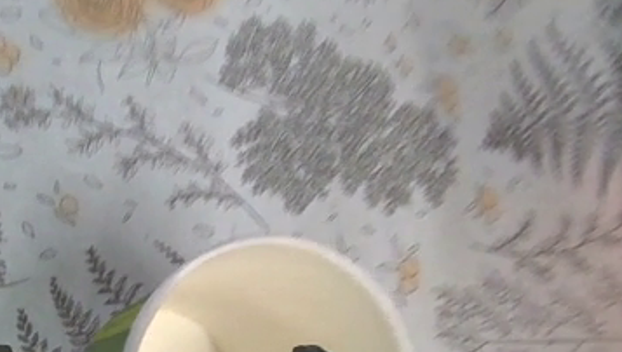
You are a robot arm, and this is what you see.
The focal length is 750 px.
deeper object, the point at (243, 4) vs the point at (284, 345) = The point at (243, 4).
the point at (549, 209) vs the point at (237, 53) depth delta = 7.3 cm.
the point at (486, 182) depth = 40.1 cm.
the point at (117, 0) observed depth = 32.1 cm.
camera depth of the point at (138, 162) = 30.9 cm.
estimated 3D distance, the point at (117, 0) to the point at (486, 182) = 20.3 cm.
